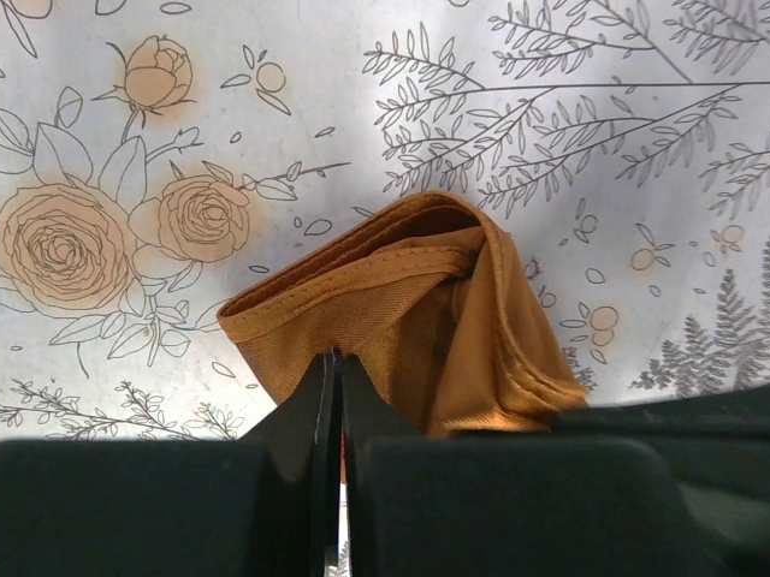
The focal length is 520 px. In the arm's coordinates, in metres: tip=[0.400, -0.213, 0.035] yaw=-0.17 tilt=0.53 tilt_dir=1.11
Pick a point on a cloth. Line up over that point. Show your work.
Cloth: pixel (409, 295)
Going straight down, the gripper lands at: (328, 326)
Gap right in the picture ≈ 0.020 m
Gap up in the picture ≈ 0.021 m
Picture right, in the arm's axes = (cos(yaw), sin(yaw)) = (cos(-0.17), sin(-0.17)) = (0.986, -0.169)
Picture up, in the arm's axes = (-sin(yaw), cos(yaw)) = (0.169, 0.986)
Move = gap right · picture right + gap up · picture up = 0.020 · (0.986, -0.169) + 0.021 · (0.169, 0.986) = (0.023, 0.017) m
Target = tip + move = (0.400, -0.213) + (0.023, 0.017) = (0.423, -0.196) m
Length of the move = √(0.023² + 0.017²) = 0.029 m
Lined up already (within 0.02 m)? 0.029 ≥ 0.02, so no
